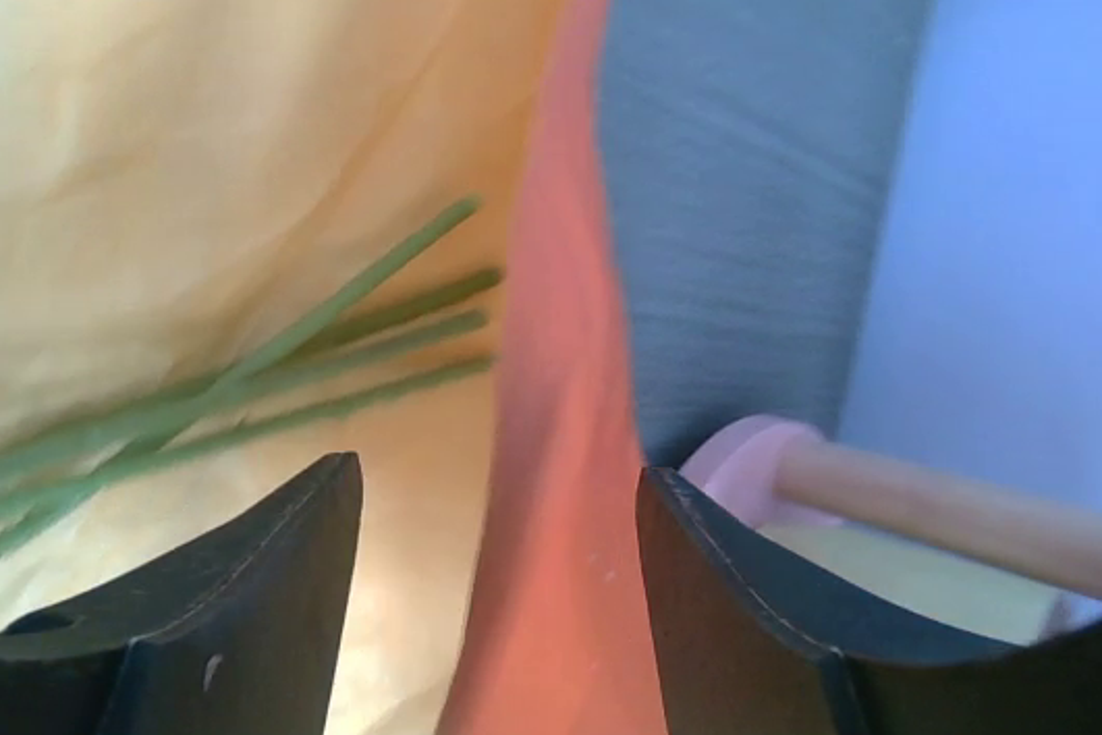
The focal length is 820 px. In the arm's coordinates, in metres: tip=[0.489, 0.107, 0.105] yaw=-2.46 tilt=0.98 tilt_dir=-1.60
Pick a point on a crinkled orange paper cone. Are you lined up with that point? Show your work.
Crinkled orange paper cone: pixel (555, 675)
Spot straight below the gripper: (280, 409)
Gap right in the picture ≈ 0.102 m
Gap up in the picture ≈ -0.114 m
Picture right, in the arm's axes = (cos(yaw), sin(yaw)) = (cos(-2.46), sin(-2.46)) = (-0.777, -0.630)
Picture up, in the arm's axes = (-sin(yaw), cos(yaw)) = (0.630, -0.777)
Move = gap right × picture right + gap up × picture up = 0.102 × (-0.777, -0.630) + (-0.114) × (0.630, -0.777) = (-0.151, 0.024) m
Goal = tip + move = (0.489, 0.107) + (-0.151, 0.024) = (0.338, 0.131) m
Length of the move = √((-0.151)² + 0.024²) = 0.153 m
Lined up (within 0.02 m)? 0.153 ≥ 0.02, so no
